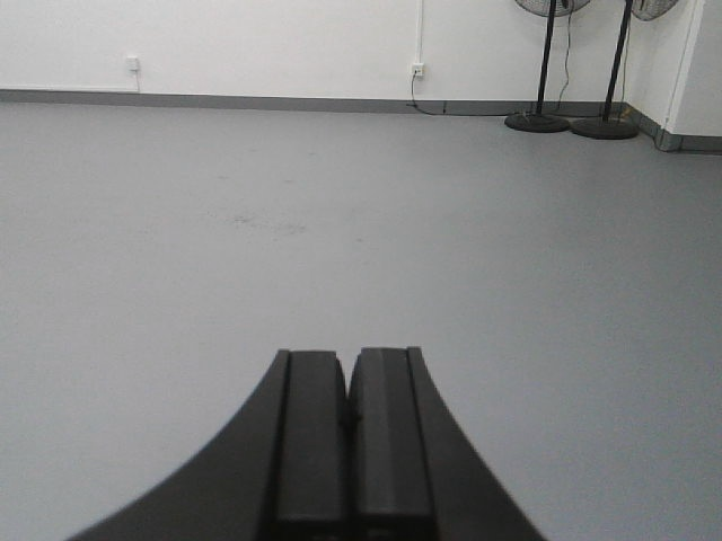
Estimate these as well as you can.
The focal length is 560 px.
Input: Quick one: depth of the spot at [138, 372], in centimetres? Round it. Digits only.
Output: 145
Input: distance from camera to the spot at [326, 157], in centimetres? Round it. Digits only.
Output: 301
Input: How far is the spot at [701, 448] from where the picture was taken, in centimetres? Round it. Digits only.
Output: 120
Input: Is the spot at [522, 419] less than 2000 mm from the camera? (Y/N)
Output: Y
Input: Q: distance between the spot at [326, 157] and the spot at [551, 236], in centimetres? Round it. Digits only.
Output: 133
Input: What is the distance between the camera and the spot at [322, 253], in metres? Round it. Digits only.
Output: 2.03
